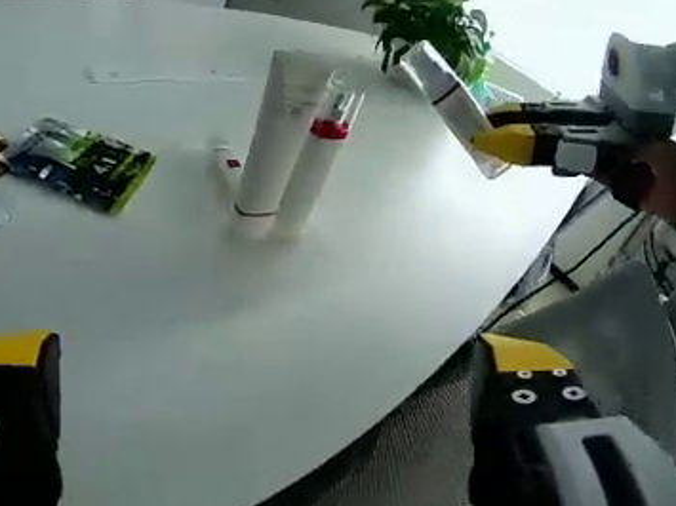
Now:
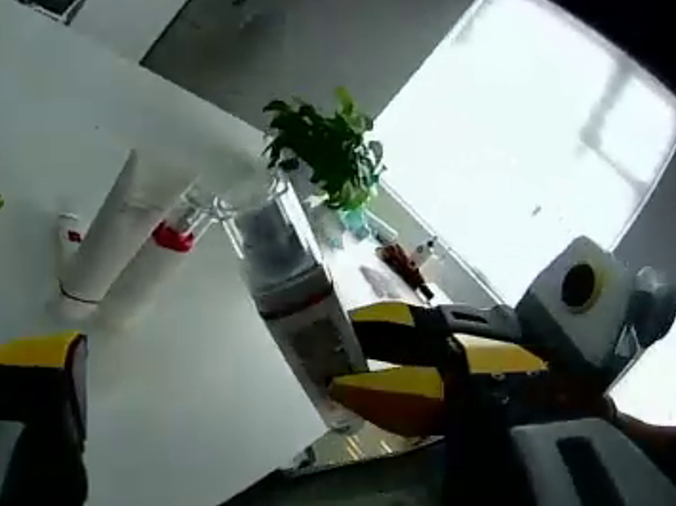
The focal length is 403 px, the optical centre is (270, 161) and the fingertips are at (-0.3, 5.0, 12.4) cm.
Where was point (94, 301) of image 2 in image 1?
[271, 212]
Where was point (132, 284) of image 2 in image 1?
[302, 185]
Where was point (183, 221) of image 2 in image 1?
[335, 110]
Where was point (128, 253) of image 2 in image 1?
[292, 158]
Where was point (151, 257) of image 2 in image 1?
[313, 154]
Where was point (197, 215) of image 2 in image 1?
[346, 100]
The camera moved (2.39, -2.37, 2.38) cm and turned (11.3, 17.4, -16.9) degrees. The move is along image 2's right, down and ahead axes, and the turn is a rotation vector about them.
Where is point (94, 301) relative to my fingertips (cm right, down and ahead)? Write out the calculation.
In image 1: (271, 212)
Lens distortion: too large to triangulate
Estimated depth ≈ 31.7 cm
Right of the camera ≈ -15.6 cm
Down from the camera ≈ 12.4 cm
Offset = (right, down, depth) - fingertips = (-15.6, 12.4, 31.7) - (-0.3, 5.0, 12.4) = (-15.3, 7.4, 19.3) cm
Between the fingers? no
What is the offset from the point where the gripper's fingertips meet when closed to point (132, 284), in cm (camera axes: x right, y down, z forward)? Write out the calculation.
In image 1: (302, 185)
Lens distortion: too large to triangulate
Estimated depth ≈ 32.9 cm
Right of the camera ≈ -12.2 cm
Down from the camera ≈ 10.8 cm
Offset = (right, down, depth) - fingertips = (-12.2, 10.8, 32.9) - (-0.3, 5.0, 12.4) = (-11.9, 5.8, 20.5) cm
Between the fingers? no
